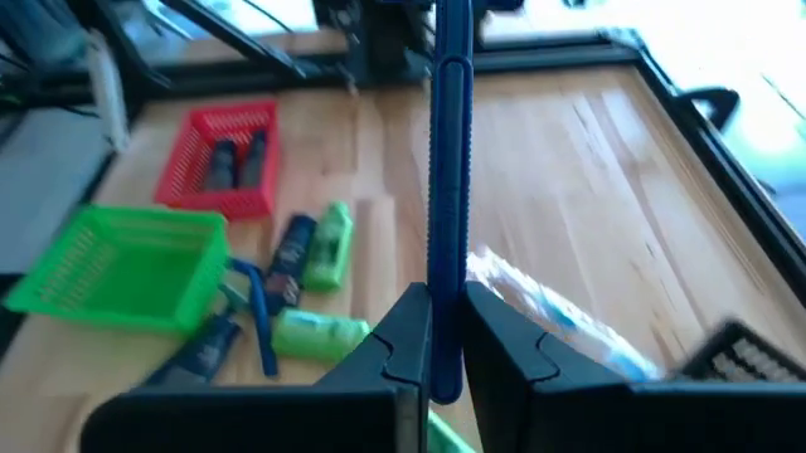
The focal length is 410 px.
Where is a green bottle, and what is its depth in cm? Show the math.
Position in the image: (329, 256)
Edges: (311, 243), (349, 252)
Size in pixels = √((349 - 311)² + (252 - 243)²) = 39 px
Real size ≈ 3.9 cm
Distance from the camera = focal length · real size / size in pixels = 410 · 3.9 / 39 = 41.0 cm
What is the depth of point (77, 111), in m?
0.591
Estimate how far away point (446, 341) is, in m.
0.098
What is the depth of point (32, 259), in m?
0.434
